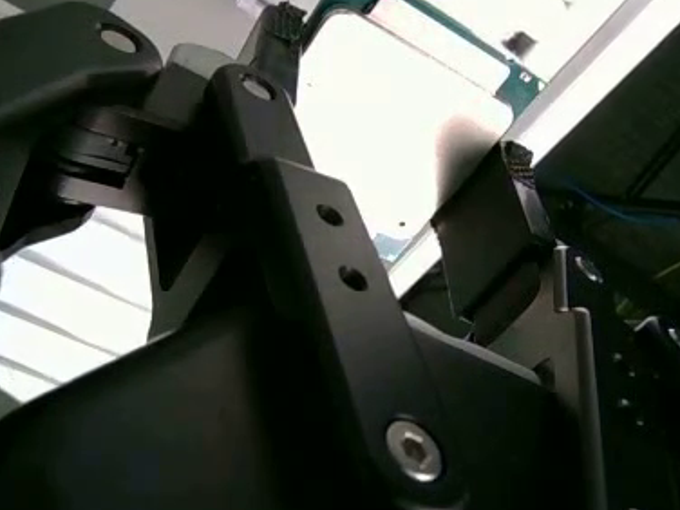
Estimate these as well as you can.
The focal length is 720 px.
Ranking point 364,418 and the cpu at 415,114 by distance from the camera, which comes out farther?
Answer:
The cpu at 415,114.
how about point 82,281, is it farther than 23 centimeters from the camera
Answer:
Yes.
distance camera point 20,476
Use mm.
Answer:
Approx. 58 millimeters.
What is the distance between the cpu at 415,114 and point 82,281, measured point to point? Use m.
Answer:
Approx. 0.214 meters.
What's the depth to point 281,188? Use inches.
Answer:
Approx. 3.6 inches.
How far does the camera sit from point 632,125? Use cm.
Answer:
Approx. 118.3 centimeters.
